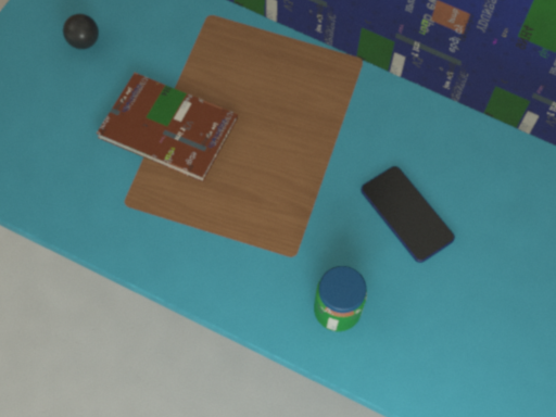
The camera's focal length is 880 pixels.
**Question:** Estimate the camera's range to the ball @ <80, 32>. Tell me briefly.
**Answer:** The depth of the ball @ <80, 32> is 142 cm.

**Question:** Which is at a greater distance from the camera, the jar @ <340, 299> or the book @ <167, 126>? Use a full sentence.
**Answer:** Ranking the jar @ <340, 299> and the book @ <167, 126> by depth, the farther comes out as the book.

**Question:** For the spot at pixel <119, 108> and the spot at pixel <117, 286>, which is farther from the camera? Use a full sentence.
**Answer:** Comparing how far the spot at pixel <119, 108> and the spot at pixel <117, 286> are from the camera, the farther is the spot at pixel <117, 286>.

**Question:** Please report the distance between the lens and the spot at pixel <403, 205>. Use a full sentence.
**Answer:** The range from the camera to the spot at pixel <403, 205> is 134 cm.

